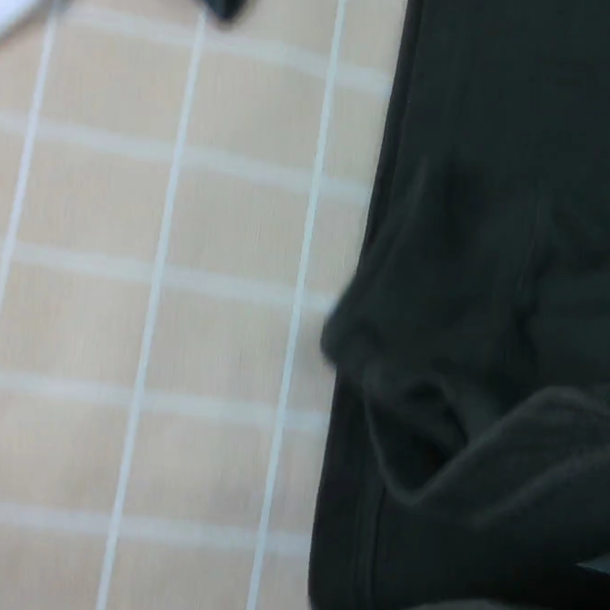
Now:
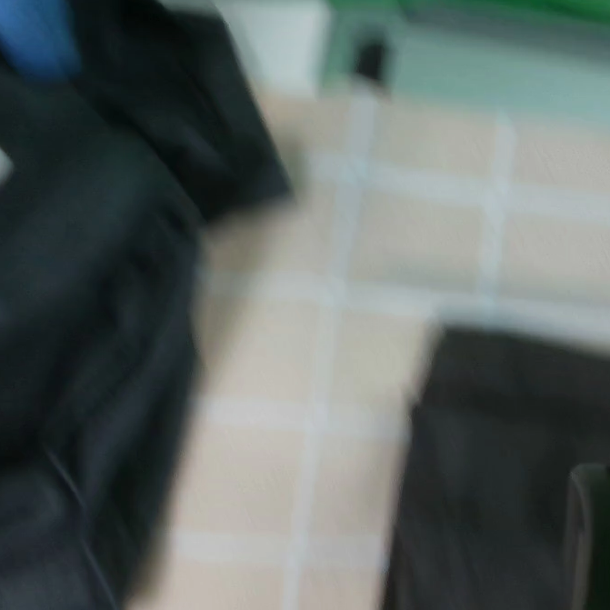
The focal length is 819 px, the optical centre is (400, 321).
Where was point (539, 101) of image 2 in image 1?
out of view
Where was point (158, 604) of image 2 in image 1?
out of view
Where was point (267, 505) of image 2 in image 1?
out of view
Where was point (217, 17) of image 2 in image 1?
out of view
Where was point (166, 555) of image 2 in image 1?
out of view
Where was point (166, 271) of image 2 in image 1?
out of view
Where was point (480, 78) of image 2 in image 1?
out of view
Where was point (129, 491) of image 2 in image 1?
out of view
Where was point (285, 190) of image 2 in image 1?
out of view
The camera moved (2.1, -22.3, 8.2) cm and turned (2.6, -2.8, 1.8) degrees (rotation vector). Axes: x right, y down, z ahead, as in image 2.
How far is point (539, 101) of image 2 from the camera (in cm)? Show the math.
In image 1: out of view, so can't triangulate
Depth by eye ≈ 25.8 cm
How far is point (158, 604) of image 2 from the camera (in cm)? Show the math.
In image 1: out of view, so can't triangulate
Depth by eye ≈ 21.9 cm
